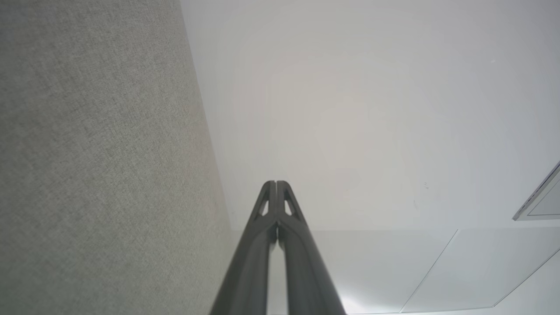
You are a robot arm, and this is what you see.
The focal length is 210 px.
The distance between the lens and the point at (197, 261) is 12.6 in.
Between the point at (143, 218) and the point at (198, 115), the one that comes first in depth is the point at (143, 218).
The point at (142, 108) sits 8.0 in from the camera.
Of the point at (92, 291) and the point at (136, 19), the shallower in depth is the point at (92, 291).
